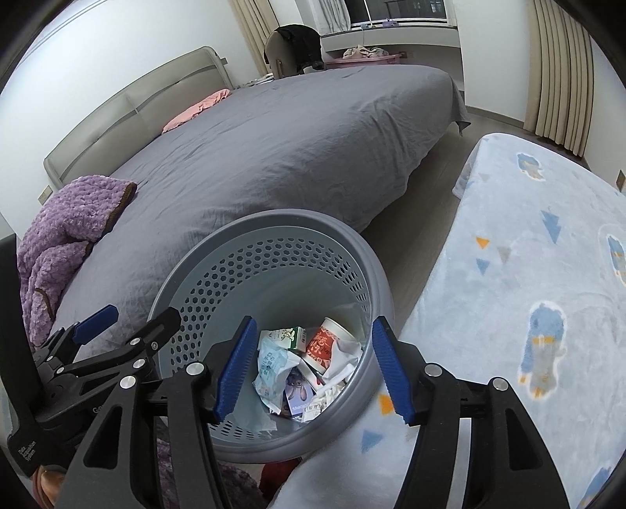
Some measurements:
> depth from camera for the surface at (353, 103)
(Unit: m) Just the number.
0.47
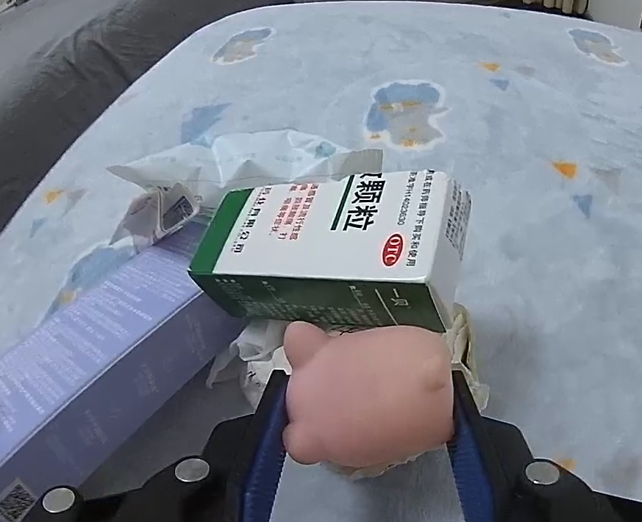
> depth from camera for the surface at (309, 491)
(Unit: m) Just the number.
0.14
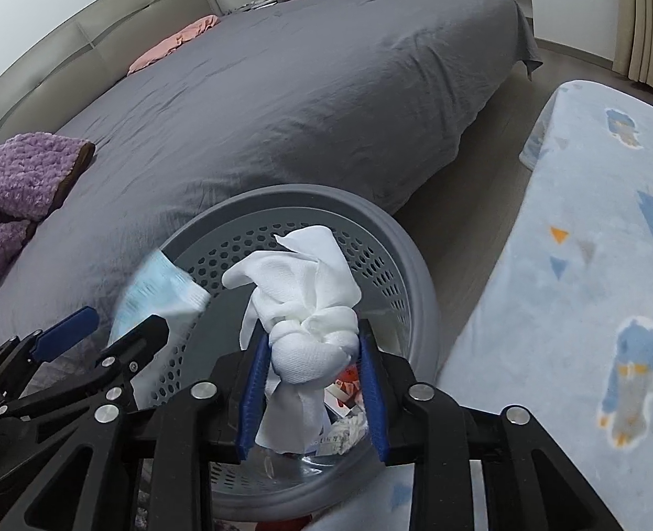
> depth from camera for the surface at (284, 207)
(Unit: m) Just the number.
0.29
